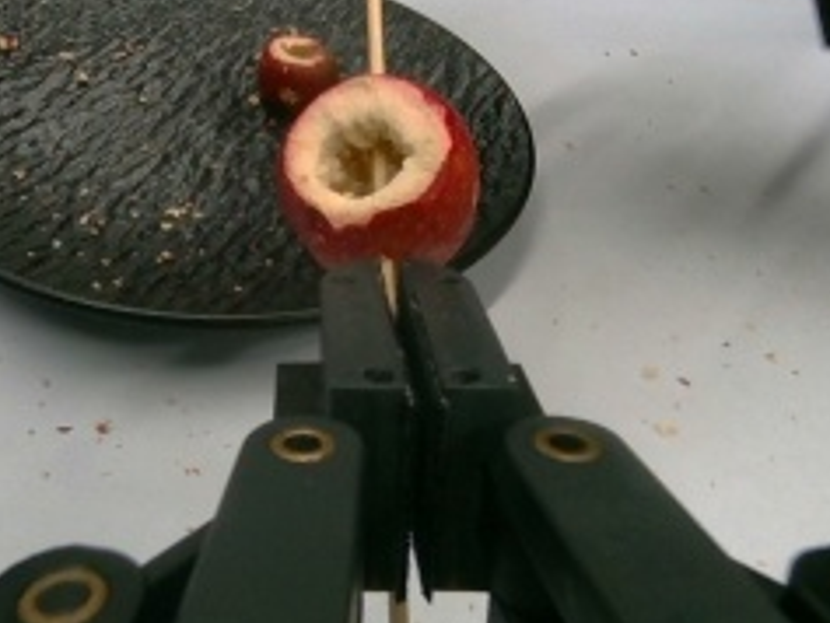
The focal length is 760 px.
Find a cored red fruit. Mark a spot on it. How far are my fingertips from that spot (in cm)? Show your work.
Where the fingertips would meet: at (377, 330), depth: about 11.4 cm
Cored red fruit: at (379, 169), depth: about 9.8 cm
Forward = object depth - fingertip depth = 9.8 - 11.4 = -1.6 cm
Right of the fingertips: about -0.1 cm
Down from the fingertips: about -2.2 cm
Distance = sqrt(forward^2 + right^2 + down^2) = sqrt((-1.6)^2 + (-0.1)^2 + (-2.2)^2) = 2.7 cm
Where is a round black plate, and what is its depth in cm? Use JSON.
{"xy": [71, 145], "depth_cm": 23.6}
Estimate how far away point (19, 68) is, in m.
0.259
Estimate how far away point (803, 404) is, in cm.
21.0
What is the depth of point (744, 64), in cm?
36.5
